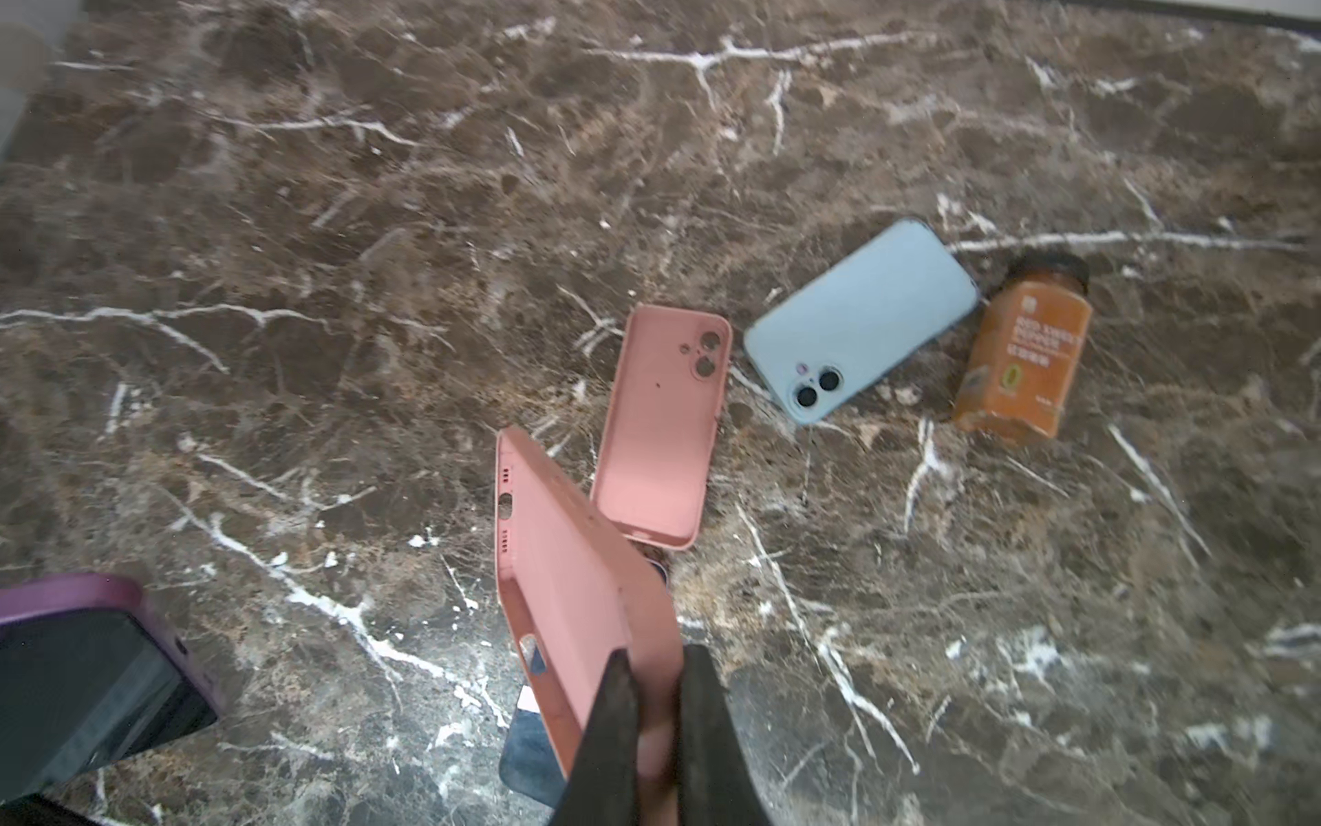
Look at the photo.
Of the pale blue phone at (857,322) and the empty pink phone case at (565,572), the lower depth value goes to the empty pink phone case.
The span of the pale blue phone at (857,322) from edge to edge is 3 inches.
The distance between the lens and the orange jar at (1026,358) is 10 inches.
Measured end to end, the pale blue phone at (857,322) is approximately 6 inches.
The Euclidean distance from the orange jar at (1026,358) to the empty pink phone case at (565,572) measures 11 inches.
